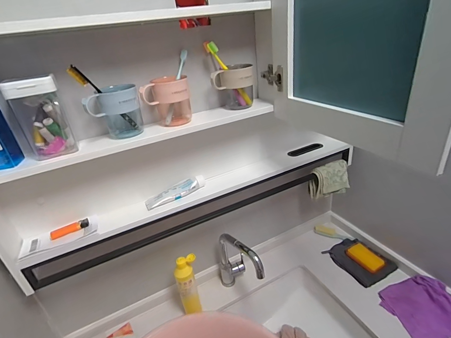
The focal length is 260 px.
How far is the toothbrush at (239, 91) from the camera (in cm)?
65.8
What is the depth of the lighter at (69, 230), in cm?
62.5
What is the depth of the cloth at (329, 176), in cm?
90.0
